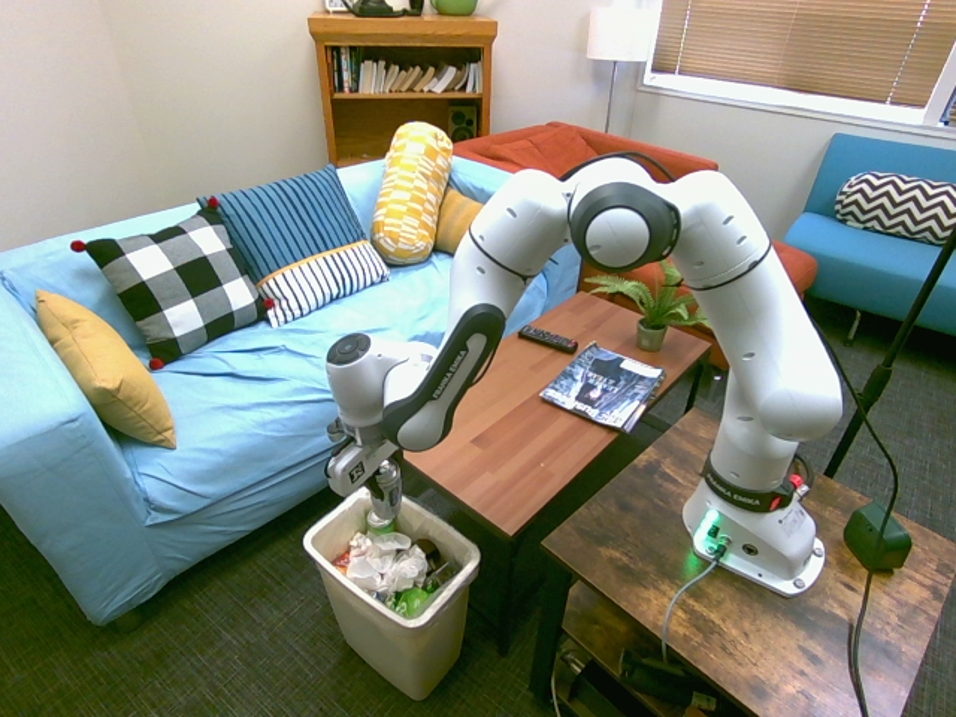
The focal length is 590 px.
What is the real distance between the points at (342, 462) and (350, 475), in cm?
3.4
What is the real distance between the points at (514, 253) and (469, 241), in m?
0.066
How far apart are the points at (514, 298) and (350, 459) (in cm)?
38.2
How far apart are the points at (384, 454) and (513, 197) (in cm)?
50.6
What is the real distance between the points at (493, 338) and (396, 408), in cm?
16.9
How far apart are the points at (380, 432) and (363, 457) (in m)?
0.066
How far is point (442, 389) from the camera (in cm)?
80.1
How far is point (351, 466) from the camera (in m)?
0.953
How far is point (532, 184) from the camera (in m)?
0.719
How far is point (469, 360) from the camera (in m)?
0.788
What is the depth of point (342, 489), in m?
0.955
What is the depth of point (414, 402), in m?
0.811
